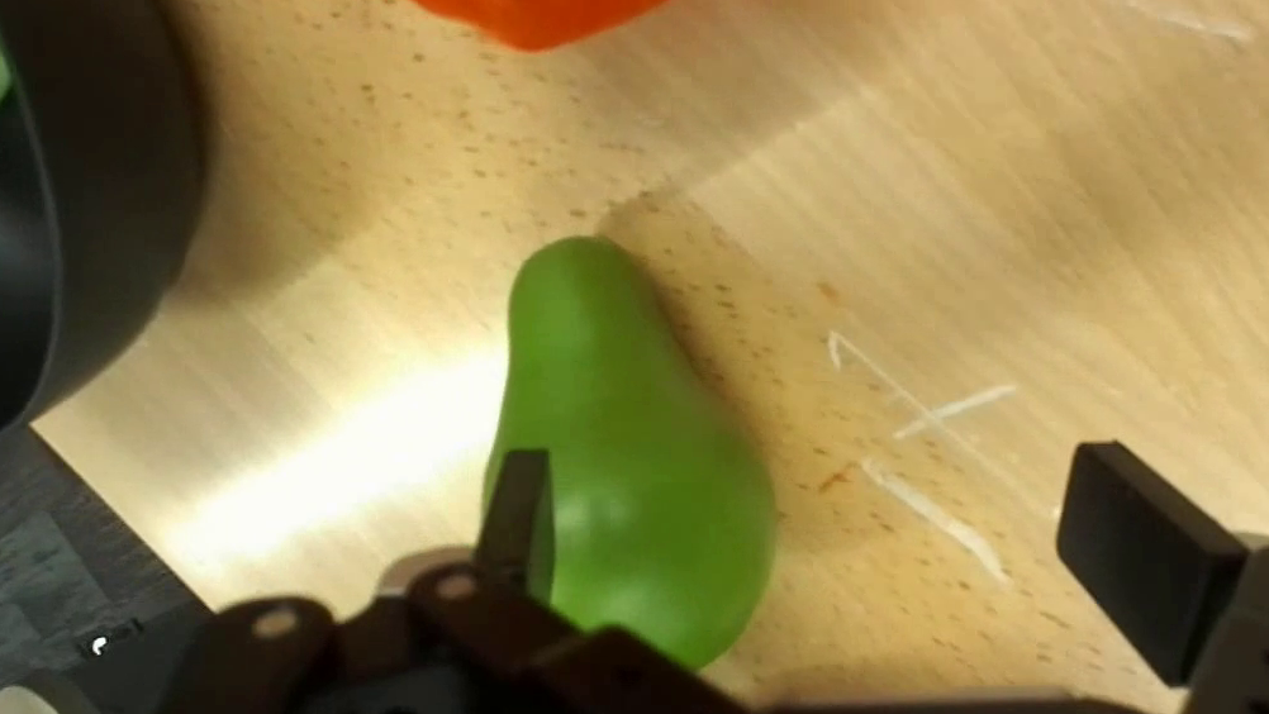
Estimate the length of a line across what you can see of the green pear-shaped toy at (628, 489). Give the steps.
Physical size ≈ 9.1 cm
Endpoints: (510, 300), (727, 646)
Size in pixels = √((727 - 510)² + (646 - 300)²) = 408 px
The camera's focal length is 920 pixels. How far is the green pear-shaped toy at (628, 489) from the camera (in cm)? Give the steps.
Depth = focal length · physical size / size in pixels = 920 · 9.1 / 408 = 20.5 cm
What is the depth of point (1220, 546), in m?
0.125
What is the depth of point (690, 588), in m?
0.195
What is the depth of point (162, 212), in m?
0.234
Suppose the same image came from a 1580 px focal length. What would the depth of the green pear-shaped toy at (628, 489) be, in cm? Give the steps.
Depth = focal length · physical size / size in pixels = 1580 · 9.1 / 408 = 35.2 cm
